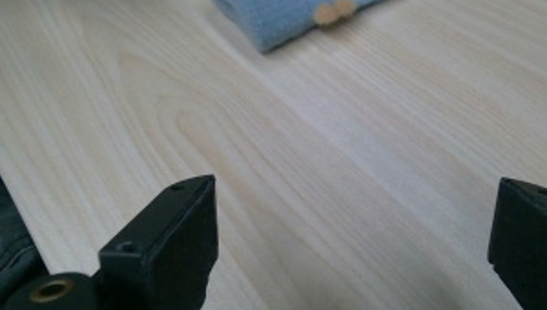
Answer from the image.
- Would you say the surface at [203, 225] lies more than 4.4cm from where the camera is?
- yes
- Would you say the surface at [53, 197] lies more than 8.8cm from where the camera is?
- yes
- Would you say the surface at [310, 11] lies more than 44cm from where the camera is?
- no
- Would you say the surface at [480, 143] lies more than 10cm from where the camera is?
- yes
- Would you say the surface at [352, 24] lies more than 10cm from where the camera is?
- yes
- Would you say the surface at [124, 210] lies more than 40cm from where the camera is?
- no
